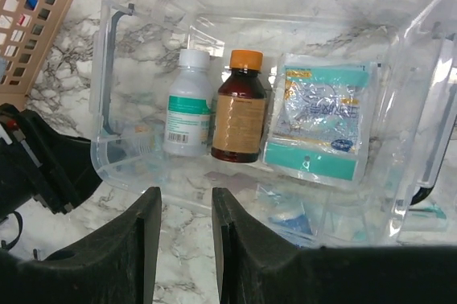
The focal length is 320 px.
Distance from the fingertips to the brown bottle at [241, 100]: 14.6 cm.
In camera coordinates, the white bottle at [191, 92] has a depth of 29.1 cm.
